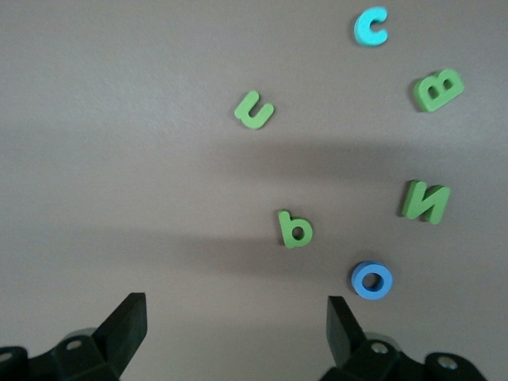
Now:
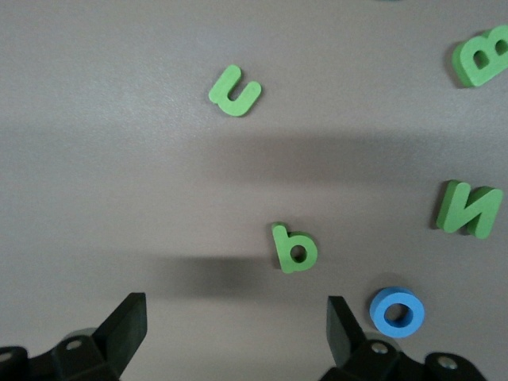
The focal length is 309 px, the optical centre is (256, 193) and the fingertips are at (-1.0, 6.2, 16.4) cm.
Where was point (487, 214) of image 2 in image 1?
[439, 206]
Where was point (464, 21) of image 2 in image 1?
[422, 64]
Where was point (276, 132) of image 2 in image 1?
[283, 141]
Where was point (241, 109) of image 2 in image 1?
[258, 123]
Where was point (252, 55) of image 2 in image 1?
[267, 84]
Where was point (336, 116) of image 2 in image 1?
[328, 130]
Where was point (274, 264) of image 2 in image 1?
[279, 241]
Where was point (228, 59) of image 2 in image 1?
[249, 86]
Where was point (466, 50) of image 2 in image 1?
[423, 85]
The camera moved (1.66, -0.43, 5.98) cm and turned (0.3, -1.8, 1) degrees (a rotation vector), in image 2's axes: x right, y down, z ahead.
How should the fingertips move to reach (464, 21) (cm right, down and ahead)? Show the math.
In image 1: (422, 64)
Lens distortion: small
With the camera's turn undone = (422, 64) rotated by (-0.3, 1.8, -1) degrees = (432, 61)
Parallax in y = 61 - 21 = 40 px
Pixels from centre = 61 - 193 = -132 px
Depth = (focal length * move down - pixels from centre * move ahead) / parallax = (309 * (-0.43) - (-132) * 5.98) / 40 = (-132.87 - (-789.36)) / 40 = 656.49 / 40 = 16.4 cm
Right of the camera ≈ 11.2 cm
Down from the camera ≈ -9.3 cm
Offset = (right, down, depth) - fingertips = (11.2, -9.3, 16.4) - (-1.0, 6.2, 16.4) = (12.2, -15.5, 0.0) cm
Is that point where the fingertips would close? no
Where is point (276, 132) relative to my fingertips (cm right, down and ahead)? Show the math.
In image 1: (283, 141)
Lens distortion: small
With the camera's turn undone = (283, 141) rotated by (-0.3, 1.8, -1) degrees = (292, 142)
Parallax in x = 292 - 276 = 16 px
Pixels from centre = 292 - 256 = 36 px
Depth = (focal length * move right - pixels from centre * move ahead) / parallax = (309 * 1.66 - 36 * 5.98) / 16 = (512.94 - 215.28) / 16 = 297.66 / 16 = 18.6 cm
Right of the camera = (x - centre x) * depth / focal length = (276 - 256) * 18.6 / 309 = 1.2 cm
Down from the camera = (y - centre y) * depth / focal length = (132 - 193) * 18.6 / 309 = -3.7 cm
Offset = (right, down, depth) - fingertips = (1.2, -3.7, 18.6) - (-1.0, 6.2, 16.4) = (2.2, -9.9, 2.2) cm
Is that point where the fingertips would close? no
